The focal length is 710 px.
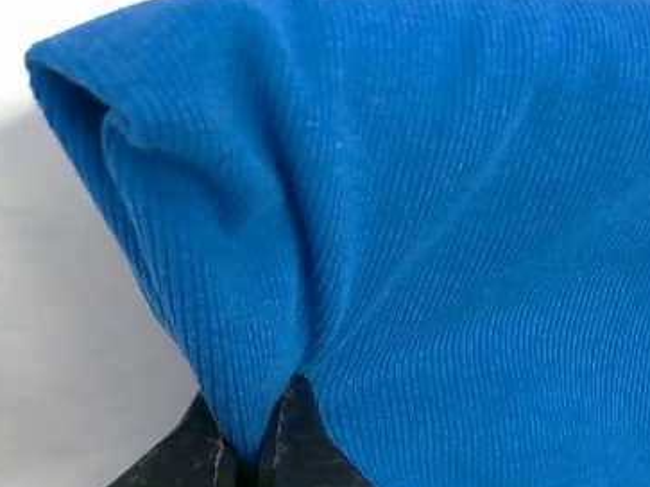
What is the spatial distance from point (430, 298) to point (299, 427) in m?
0.065

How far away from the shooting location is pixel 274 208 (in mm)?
133

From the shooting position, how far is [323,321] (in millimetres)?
143

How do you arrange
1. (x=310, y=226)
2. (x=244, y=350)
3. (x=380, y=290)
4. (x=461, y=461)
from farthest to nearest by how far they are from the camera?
(x=461, y=461), (x=380, y=290), (x=310, y=226), (x=244, y=350)

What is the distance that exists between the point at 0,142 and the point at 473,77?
0.105 m

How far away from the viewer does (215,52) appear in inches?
4.86

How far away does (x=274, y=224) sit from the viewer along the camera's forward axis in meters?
0.133

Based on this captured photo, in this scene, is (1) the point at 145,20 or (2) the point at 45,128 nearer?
(1) the point at 145,20

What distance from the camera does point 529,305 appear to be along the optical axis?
17.8 centimetres

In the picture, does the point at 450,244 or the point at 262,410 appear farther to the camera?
the point at 450,244

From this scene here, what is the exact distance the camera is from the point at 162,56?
0.386 feet

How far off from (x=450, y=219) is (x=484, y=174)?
0.012 meters

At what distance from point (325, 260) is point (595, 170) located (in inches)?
2.67

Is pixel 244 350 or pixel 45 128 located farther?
pixel 45 128

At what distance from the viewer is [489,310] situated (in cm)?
17.4

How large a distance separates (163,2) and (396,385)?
0.330 ft

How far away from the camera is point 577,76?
0.151m

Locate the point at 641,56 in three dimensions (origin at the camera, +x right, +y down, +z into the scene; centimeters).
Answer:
(6.7, -3.9, 15.5)

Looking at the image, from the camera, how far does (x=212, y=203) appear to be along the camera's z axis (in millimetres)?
125

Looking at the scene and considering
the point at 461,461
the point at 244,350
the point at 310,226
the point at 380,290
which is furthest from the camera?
the point at 461,461

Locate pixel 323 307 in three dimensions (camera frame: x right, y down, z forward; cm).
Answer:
(0.0, 1.3, 14.1)

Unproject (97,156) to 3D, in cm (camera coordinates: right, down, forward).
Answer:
(-4.1, -1.5, 12.6)

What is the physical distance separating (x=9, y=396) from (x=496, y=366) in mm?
122
